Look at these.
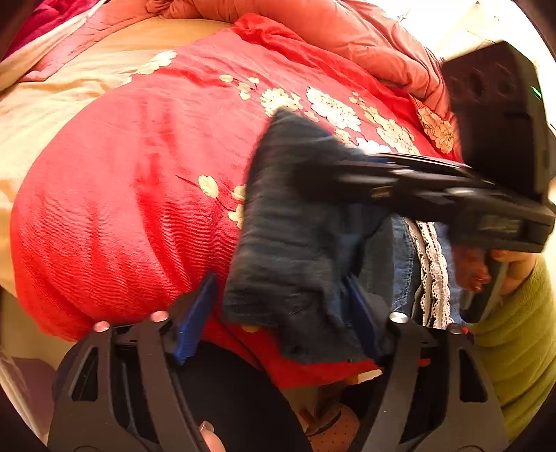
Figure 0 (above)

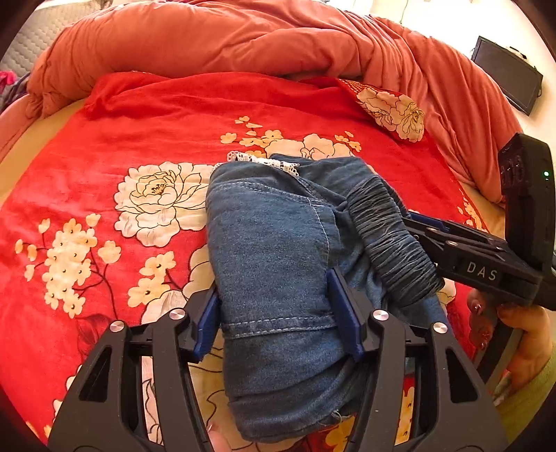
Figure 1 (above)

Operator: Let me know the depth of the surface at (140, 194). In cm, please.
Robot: 17.6
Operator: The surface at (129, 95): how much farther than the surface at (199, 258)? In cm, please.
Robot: 11.0
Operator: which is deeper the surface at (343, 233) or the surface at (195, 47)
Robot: surface at (195, 47)
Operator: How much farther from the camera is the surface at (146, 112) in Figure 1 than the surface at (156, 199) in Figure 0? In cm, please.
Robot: 14.9
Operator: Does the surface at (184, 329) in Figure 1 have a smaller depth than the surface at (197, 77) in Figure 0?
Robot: yes
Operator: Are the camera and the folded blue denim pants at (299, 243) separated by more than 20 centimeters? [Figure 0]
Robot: no
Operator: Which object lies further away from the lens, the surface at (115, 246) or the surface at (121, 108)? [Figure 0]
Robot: surface at (121, 108)
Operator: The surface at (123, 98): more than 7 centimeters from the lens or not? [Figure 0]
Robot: yes
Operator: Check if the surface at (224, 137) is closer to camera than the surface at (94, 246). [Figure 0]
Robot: no
